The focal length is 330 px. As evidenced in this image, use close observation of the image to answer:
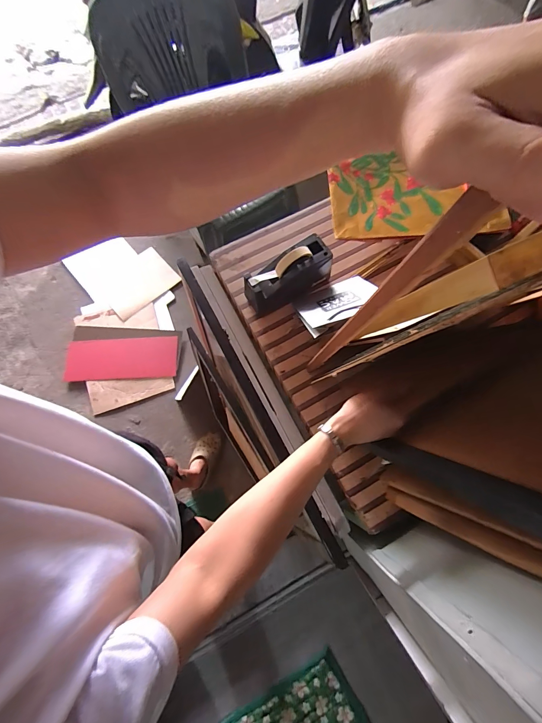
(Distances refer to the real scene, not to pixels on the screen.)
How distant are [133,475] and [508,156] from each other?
20.84 inches

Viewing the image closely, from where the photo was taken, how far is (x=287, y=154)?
0.205 metres

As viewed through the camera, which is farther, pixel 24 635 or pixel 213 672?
pixel 213 672

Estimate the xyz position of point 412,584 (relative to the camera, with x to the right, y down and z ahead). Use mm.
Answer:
(187, 294, 404)

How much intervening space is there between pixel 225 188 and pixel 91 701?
1.167ft

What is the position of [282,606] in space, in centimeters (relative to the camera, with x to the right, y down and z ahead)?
(5.1, 96.6, 123.9)

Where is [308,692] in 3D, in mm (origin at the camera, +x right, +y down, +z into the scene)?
(137, 1206, 1112)

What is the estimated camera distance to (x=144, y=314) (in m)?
1.740

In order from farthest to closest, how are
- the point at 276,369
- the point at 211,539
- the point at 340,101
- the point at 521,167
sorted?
1. the point at 276,369
2. the point at 211,539
3. the point at 340,101
4. the point at 521,167

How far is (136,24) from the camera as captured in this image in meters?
1.107

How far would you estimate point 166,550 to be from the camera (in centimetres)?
49.8

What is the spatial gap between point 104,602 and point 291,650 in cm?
127.2

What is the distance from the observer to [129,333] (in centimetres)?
167.8

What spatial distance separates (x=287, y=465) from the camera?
1.431 feet

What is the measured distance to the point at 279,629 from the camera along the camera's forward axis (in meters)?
1.209

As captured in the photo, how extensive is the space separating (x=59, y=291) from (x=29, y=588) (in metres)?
1.960

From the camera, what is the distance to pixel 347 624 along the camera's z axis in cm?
118.2

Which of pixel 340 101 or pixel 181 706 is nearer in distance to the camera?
pixel 340 101

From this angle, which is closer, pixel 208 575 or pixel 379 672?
pixel 208 575

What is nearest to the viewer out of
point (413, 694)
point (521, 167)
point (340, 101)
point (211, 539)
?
point (521, 167)

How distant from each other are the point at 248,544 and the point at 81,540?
0.167 metres

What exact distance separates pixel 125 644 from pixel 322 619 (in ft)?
4.163

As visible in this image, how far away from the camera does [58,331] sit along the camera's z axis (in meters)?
1.752
